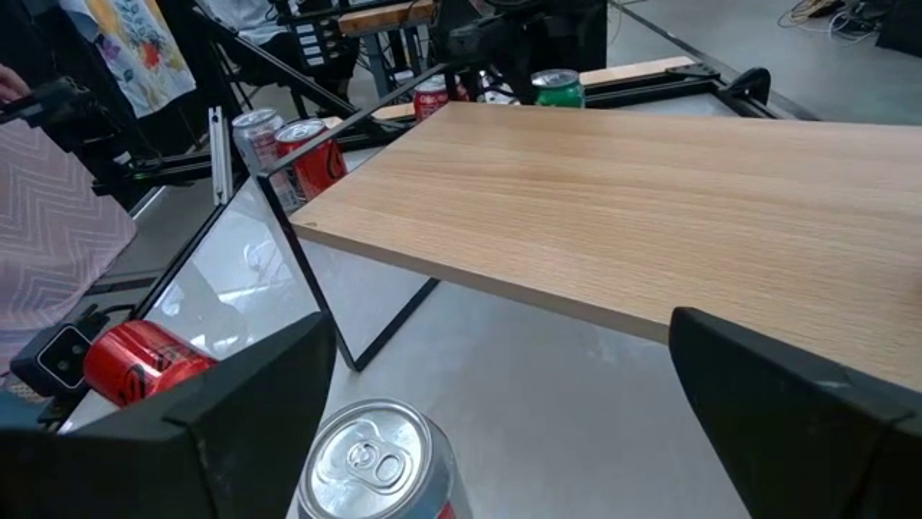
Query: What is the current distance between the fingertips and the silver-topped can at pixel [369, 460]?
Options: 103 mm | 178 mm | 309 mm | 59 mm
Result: 103 mm
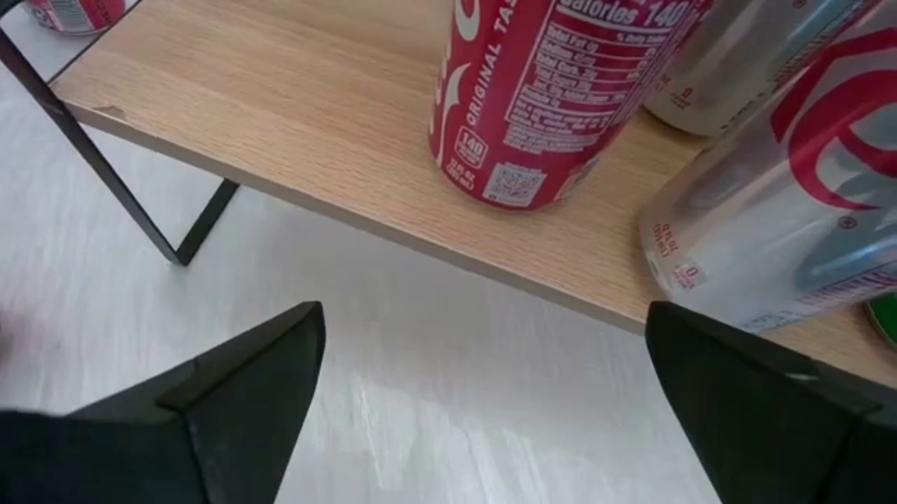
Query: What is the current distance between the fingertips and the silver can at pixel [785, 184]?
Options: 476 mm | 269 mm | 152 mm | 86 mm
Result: 86 mm
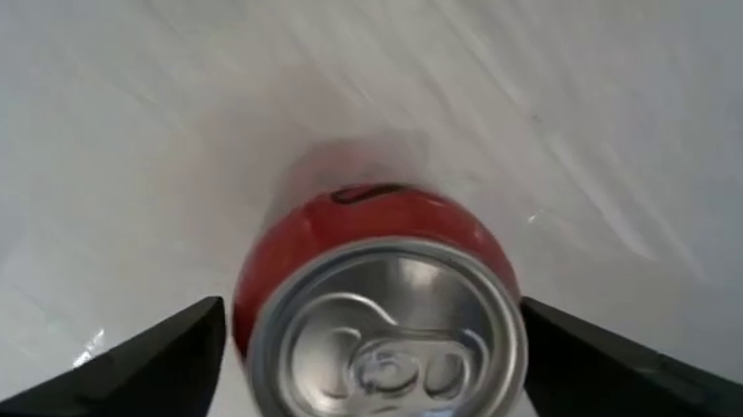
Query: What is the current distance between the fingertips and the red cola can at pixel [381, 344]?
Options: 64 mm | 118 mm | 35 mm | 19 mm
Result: 19 mm
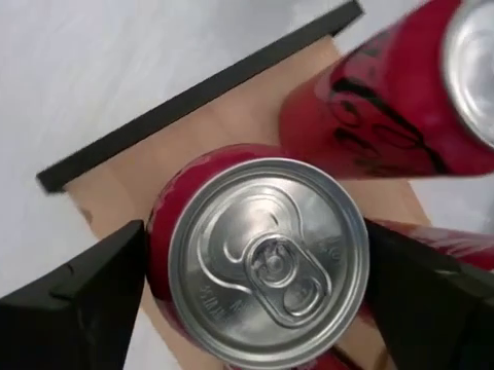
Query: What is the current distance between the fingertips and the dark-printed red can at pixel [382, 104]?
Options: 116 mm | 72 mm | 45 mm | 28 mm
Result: 72 mm
